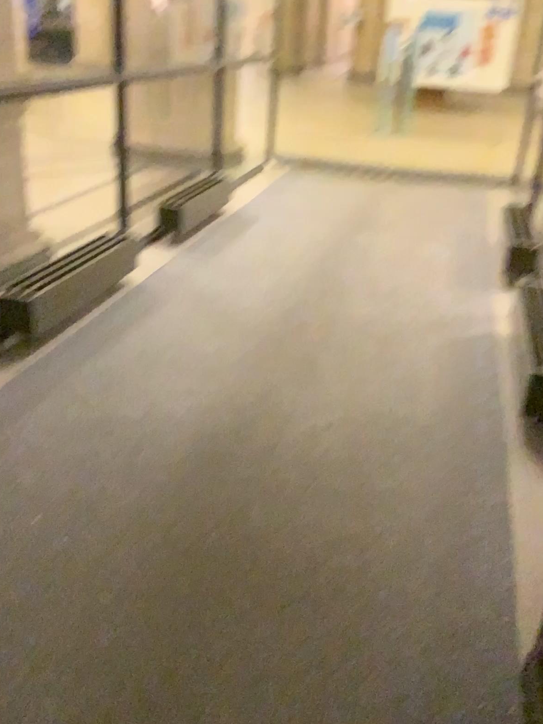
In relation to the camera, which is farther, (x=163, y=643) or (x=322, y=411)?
(x=322, y=411)

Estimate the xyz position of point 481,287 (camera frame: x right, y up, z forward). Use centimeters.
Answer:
(137, 49, 478)

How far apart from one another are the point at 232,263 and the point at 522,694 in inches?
142

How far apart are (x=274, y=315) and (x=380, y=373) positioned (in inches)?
33.8

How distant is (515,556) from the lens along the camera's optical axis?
7.80 ft

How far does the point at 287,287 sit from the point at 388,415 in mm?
1615

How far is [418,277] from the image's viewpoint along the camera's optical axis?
490 centimetres

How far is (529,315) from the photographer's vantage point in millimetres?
3593

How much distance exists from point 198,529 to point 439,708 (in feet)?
3.05

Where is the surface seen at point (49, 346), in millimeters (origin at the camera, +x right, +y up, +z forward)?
(-1085, 77, 3583)

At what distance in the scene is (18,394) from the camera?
3136mm

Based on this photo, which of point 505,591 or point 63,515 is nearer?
point 505,591

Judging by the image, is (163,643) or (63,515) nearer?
(163,643)

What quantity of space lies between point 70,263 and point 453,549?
8.36 feet

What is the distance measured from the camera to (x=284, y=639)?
6.62 feet

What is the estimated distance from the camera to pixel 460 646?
6.65 feet

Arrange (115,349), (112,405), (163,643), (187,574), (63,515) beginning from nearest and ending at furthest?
(163,643) → (187,574) → (63,515) → (112,405) → (115,349)

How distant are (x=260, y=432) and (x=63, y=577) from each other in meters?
1.06

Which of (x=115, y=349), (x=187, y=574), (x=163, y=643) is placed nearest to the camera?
(x=163, y=643)

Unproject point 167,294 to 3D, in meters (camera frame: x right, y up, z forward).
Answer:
(-0.62, 0.40, 4.36)

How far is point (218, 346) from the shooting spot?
12.2 ft

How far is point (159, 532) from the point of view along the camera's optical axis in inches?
93.9

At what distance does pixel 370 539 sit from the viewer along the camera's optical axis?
242 cm
